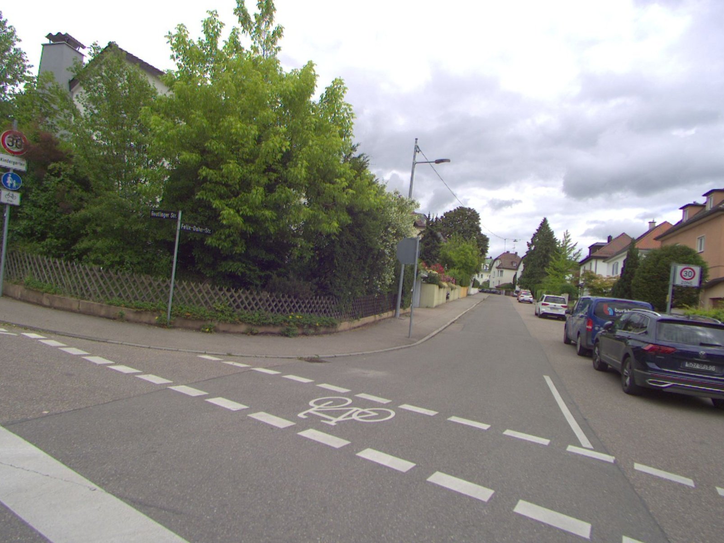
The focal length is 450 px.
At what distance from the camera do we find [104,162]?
12.7 m

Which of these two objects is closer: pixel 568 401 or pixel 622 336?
pixel 568 401

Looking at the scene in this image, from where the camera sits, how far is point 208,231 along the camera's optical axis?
10.9 metres

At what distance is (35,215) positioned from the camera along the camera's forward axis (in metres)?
11.2

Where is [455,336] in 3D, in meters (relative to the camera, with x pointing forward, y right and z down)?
(17.04, 3.56, 2.39)

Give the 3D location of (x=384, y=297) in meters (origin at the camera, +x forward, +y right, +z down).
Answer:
(18.63, 0.90, 1.04)

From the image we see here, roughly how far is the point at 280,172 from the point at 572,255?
228ft

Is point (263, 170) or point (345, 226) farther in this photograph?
point (345, 226)

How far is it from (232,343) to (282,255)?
11.1 ft

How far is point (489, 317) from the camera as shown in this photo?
1092 inches

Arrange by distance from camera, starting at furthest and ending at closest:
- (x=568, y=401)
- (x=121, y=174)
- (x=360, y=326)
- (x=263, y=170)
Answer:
(x=360, y=326)
(x=121, y=174)
(x=263, y=170)
(x=568, y=401)

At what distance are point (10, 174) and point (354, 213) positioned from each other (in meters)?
9.19

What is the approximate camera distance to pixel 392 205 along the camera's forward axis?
56.6 feet

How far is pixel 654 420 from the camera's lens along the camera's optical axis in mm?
7180

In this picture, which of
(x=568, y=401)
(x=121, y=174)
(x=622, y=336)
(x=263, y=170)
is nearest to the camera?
(x=568, y=401)

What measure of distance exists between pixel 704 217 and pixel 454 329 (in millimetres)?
22721

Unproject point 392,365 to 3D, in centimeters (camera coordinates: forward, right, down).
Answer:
(968, 64, 197)

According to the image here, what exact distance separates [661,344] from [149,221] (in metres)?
12.1

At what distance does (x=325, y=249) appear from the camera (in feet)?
43.5

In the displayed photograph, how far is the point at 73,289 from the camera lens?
1049 cm

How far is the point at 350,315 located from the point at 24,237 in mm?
9479

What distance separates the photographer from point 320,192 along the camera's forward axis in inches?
453

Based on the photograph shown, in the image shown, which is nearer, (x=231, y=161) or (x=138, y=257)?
(x=231, y=161)
